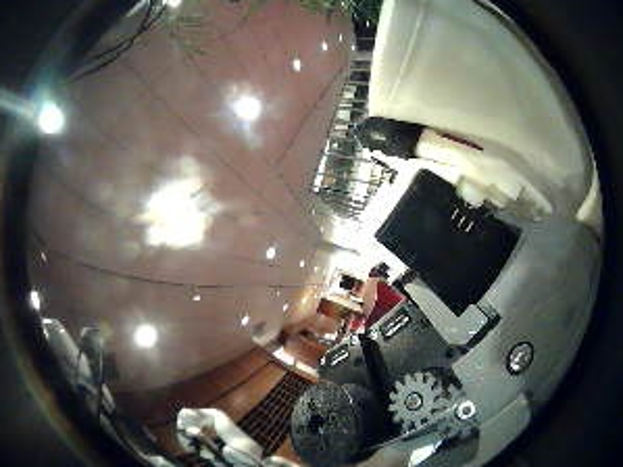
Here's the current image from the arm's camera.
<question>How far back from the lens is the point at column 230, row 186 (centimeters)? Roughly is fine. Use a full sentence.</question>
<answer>From the viewpoint of this photo, the point at column 230, row 186 is 217 centimeters away.</answer>
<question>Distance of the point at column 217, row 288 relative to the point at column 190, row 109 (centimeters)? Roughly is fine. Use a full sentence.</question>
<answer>The real-world distance between the point at column 190, row 109 and the point at column 217, row 288 is approximately 273 centimeters.</answer>
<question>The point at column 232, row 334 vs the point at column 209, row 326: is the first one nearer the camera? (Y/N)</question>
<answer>N</answer>
